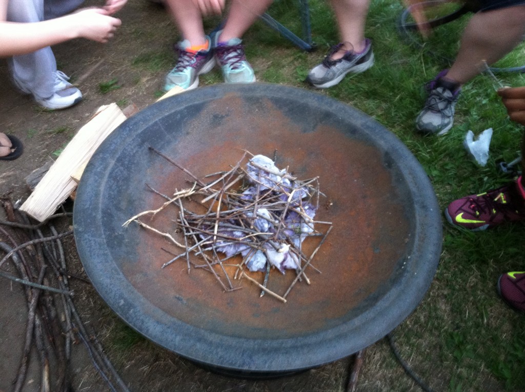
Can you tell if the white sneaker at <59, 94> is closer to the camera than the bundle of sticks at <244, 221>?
no
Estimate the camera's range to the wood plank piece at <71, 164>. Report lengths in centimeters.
around 110.7 centimeters
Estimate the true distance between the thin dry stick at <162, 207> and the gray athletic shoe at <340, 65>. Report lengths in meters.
around 0.782 meters
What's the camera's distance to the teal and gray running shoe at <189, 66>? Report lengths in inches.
around 56.9 inches
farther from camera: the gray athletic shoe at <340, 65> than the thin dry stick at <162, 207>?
yes
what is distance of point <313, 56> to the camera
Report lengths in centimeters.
around 158.0 centimeters
